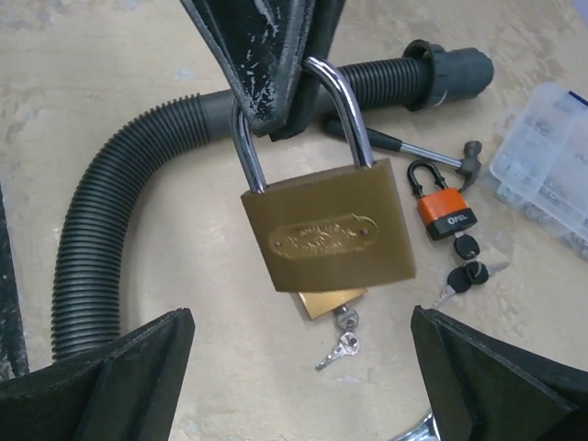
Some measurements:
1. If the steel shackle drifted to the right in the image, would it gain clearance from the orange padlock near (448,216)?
No
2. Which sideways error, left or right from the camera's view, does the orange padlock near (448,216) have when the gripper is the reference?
Right
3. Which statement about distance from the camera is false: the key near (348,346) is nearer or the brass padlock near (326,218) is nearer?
The key is nearer
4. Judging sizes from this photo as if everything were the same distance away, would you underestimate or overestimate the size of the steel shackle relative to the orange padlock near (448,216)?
Overestimate
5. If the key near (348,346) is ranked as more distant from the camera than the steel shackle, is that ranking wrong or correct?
Correct
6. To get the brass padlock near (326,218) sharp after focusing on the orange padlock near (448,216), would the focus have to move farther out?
No
